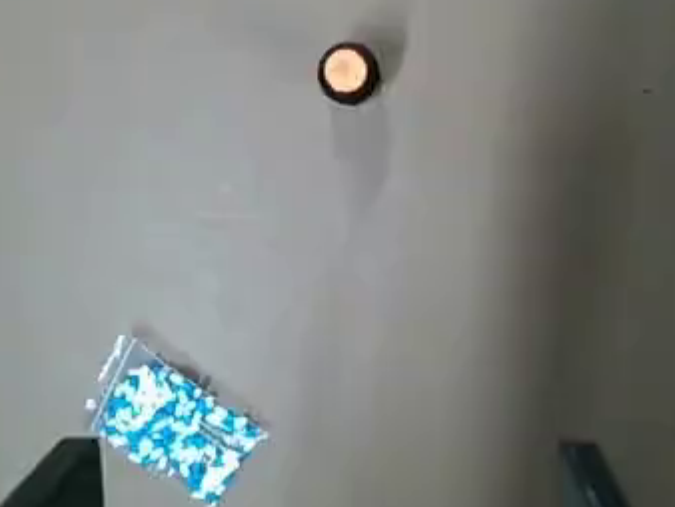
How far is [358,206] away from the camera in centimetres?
63.3

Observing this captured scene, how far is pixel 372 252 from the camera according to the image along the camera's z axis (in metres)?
0.638

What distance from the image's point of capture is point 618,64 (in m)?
0.598

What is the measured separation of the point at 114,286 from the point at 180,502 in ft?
0.642

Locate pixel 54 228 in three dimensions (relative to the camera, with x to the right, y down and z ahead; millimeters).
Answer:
(-234, -22, 654)

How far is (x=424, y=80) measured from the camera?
0.611 metres

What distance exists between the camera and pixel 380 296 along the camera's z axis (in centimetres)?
64.4

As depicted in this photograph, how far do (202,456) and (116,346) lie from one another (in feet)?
0.388

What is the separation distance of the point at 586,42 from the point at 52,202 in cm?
45.3

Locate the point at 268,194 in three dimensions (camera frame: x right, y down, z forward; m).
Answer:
(-0.056, -0.049, 0.636)

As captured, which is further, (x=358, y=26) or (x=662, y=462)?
(x=662, y=462)

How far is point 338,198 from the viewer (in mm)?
633

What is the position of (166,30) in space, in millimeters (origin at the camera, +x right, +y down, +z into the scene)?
(-137, -180, 619)

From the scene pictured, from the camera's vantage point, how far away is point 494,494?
2.190ft

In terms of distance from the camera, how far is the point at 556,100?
0.606 m

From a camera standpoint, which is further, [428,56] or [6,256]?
[6,256]

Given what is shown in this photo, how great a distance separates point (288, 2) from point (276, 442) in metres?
0.365

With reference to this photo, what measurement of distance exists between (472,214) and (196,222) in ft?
0.742

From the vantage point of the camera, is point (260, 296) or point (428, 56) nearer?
point (428, 56)

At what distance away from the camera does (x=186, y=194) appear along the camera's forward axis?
0.641m

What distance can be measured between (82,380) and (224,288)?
147mm
